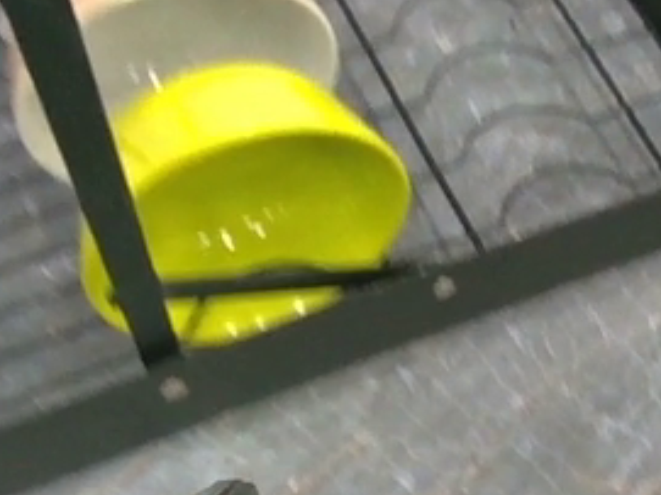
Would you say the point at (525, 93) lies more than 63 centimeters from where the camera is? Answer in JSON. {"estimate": false}
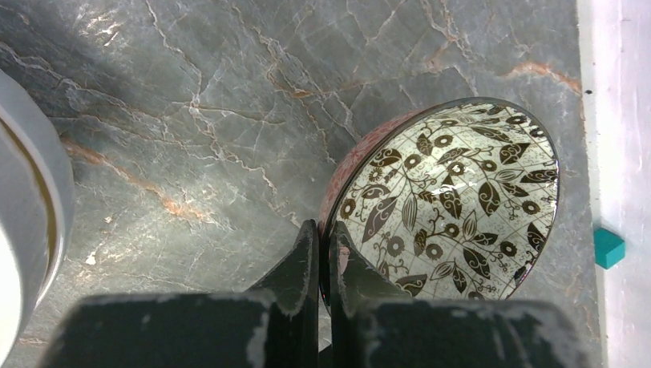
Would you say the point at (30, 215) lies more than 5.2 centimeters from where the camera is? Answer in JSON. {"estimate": true}
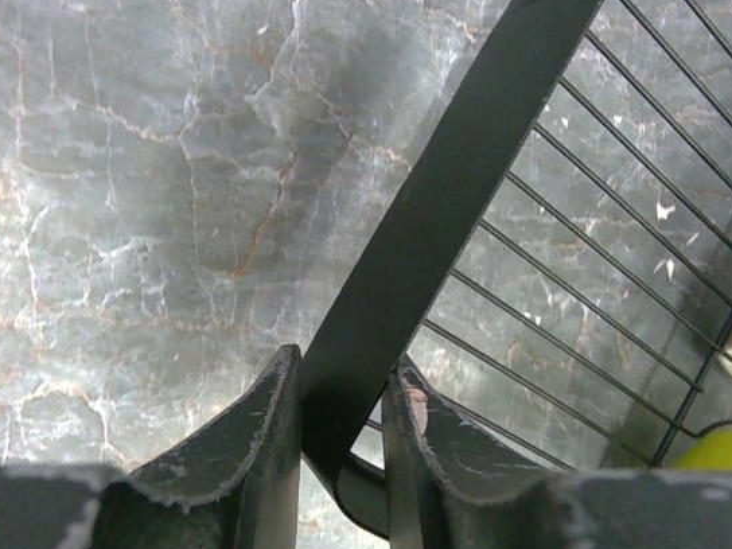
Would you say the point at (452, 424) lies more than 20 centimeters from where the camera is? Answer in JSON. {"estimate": false}
